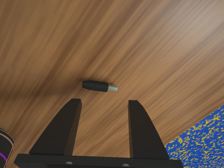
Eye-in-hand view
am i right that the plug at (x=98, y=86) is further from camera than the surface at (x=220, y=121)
No.
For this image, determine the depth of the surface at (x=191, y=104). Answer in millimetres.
It's about 188 millimetres away.
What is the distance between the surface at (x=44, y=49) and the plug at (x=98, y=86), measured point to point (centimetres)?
5.5 centimetres
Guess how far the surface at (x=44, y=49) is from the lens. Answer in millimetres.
The depth is 116 millimetres.
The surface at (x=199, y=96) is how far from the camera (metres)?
Somewhere near 0.181 metres.
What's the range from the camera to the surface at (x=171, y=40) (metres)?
Around 0.129 metres.
